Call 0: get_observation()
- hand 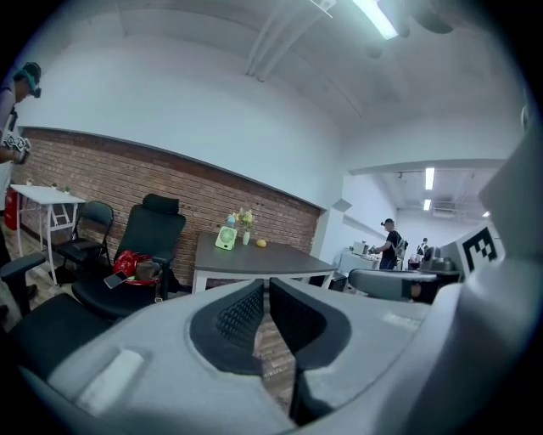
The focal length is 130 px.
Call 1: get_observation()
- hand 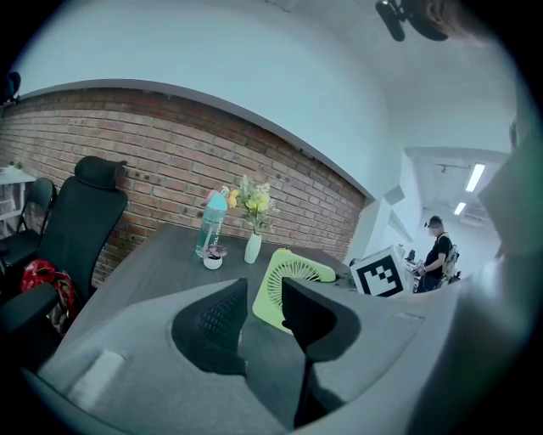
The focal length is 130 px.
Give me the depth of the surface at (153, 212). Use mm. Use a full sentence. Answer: In camera coordinates, the surface at (153, 212) has a depth of 557 mm.
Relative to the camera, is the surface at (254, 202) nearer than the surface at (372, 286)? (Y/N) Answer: N
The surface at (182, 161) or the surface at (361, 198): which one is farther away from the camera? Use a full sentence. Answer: Comparing the surface at (182, 161) with the surface at (361, 198), the object at greater depth is the surface at (361, 198).
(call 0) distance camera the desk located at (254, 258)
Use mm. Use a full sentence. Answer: Along the camera's viewing axis, the desk located at (254, 258) is 897 mm out.
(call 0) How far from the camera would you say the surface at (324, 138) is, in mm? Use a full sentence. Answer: The camera sees the surface at (324, 138) at a depth of 1873 mm.
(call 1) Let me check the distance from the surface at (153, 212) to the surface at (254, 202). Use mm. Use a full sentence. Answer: Measured point to point, the surface at (153, 212) and the surface at (254, 202) are 586 mm apart.
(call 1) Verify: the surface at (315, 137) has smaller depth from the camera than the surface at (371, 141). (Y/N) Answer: Y
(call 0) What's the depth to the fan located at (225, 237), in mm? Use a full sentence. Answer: The distance between the camera and the fan located at (225, 237) comes out to 948 mm.
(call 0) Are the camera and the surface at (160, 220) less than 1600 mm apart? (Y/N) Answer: Y
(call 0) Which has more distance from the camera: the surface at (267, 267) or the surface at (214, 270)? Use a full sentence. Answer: Of the surface at (214, 270) and the surface at (267, 267), the one with the larger depth is the surface at (267, 267).
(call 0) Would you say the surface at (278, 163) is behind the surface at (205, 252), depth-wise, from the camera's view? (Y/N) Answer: Y
